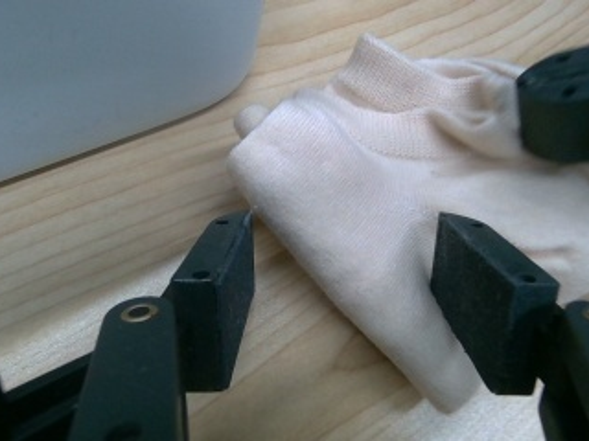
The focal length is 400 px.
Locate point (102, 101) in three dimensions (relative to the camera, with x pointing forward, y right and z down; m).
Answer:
(0.105, -0.050, -0.031)

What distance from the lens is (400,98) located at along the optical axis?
0.367ft

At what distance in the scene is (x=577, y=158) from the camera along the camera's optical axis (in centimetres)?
9.8

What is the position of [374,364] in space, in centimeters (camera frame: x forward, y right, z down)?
(10.6, 2.2, 3.9)

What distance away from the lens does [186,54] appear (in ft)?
0.35

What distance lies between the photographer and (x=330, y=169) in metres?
0.09

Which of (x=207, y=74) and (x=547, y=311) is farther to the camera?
(x=207, y=74)

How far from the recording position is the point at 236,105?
139 mm

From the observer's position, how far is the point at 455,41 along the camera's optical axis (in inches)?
6.91

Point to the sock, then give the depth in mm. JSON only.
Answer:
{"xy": [394, 210], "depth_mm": 97}

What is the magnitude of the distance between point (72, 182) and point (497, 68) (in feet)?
0.41

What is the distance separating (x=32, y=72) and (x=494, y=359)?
10.9 cm

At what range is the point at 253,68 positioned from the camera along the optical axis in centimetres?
14.9

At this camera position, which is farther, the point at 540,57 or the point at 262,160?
the point at 540,57

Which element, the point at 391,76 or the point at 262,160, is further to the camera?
the point at 391,76

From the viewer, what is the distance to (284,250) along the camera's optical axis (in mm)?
117
